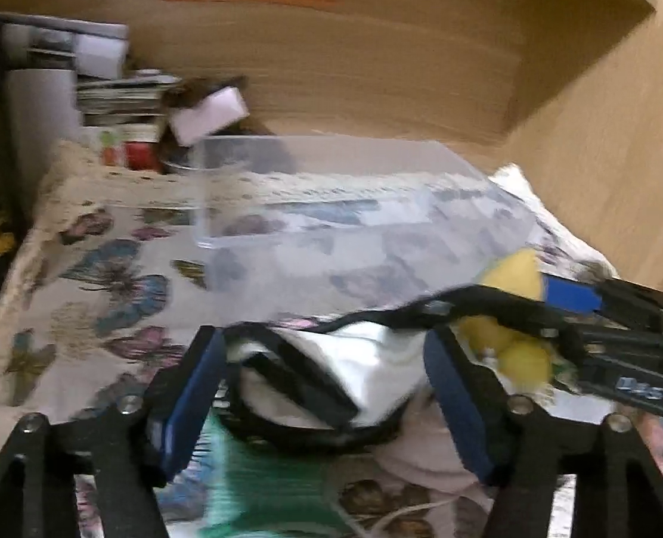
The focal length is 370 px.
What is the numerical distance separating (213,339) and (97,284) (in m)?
0.185

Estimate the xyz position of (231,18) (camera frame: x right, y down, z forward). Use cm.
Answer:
(-11.1, -27.6, 32.6)

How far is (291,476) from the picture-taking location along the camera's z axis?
0.447 ft

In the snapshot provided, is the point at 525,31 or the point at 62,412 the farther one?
the point at 525,31

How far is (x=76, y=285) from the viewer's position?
221 millimetres

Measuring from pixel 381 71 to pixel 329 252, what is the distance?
0.321 metres

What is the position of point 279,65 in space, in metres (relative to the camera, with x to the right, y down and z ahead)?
(-0.061, -0.239, 0.382)

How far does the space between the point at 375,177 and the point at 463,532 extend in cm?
33.5

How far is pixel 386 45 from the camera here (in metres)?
0.398

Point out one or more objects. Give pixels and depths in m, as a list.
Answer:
- pale pink pouch [420, 449]: 0.150 m
- green cloth [272, 485]: 0.130 m

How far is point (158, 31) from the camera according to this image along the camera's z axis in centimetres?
30.6

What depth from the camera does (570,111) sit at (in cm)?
40.4

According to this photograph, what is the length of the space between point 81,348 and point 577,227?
57.3 centimetres

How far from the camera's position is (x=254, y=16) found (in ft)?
1.090

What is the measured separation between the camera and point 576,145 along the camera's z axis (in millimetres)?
412

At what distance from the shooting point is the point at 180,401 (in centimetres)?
7.5

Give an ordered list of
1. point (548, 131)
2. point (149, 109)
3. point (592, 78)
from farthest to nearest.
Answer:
point (548, 131), point (592, 78), point (149, 109)
